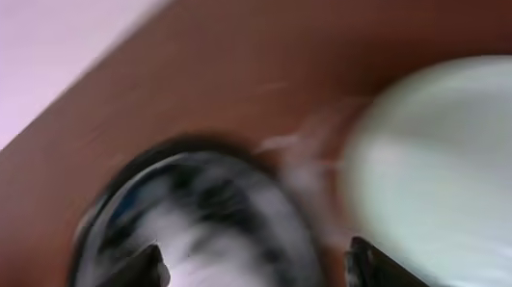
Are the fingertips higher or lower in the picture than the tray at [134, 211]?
lower
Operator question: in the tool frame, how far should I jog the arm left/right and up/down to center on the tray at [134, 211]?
left: 14.9cm and down: 16.9cm
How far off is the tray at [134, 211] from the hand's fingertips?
34.8cm
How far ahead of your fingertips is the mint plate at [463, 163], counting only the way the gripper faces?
15.2cm
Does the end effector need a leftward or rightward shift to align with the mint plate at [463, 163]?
right
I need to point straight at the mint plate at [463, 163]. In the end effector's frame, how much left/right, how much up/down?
right: 17.2cm and down: 4.0cm
